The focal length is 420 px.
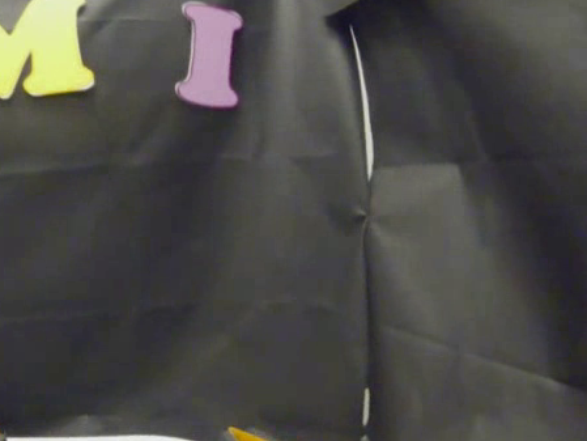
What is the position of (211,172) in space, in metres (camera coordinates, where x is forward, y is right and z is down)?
(1.047, -0.202, -0.140)

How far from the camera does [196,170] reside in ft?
3.37

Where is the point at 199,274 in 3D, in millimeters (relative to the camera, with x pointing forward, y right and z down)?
(1085, -247, 162)

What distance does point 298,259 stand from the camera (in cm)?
111.8

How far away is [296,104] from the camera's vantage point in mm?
1035

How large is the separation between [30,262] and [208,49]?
2.523 ft

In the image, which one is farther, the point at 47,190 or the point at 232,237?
the point at 232,237

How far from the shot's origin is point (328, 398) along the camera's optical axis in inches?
43.54

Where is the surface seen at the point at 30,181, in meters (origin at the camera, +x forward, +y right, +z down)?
(0.853, -0.605, -0.124)

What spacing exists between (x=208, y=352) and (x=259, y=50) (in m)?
0.96

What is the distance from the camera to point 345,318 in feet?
3.55

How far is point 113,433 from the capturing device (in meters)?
1.03

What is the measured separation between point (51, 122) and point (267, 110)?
0.53 metres

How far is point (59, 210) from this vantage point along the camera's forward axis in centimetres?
89.7

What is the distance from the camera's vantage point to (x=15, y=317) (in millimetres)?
877

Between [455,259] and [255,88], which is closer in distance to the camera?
[455,259]

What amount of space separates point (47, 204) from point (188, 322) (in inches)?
20.59

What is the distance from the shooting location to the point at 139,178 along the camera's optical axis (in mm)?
963

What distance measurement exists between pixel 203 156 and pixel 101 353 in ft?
2.18

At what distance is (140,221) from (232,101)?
1.368ft
